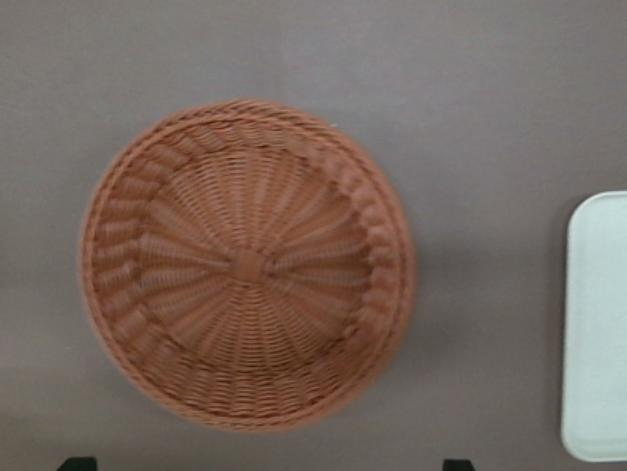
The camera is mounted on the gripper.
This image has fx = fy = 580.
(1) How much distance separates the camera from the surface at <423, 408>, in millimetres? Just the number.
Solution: 570
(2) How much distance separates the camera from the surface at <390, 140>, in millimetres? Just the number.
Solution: 535
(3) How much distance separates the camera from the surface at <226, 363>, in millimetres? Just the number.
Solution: 561
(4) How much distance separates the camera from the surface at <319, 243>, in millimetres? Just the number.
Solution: 537
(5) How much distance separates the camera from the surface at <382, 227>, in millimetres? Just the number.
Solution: 497
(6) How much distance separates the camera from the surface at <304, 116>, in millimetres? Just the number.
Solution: 480
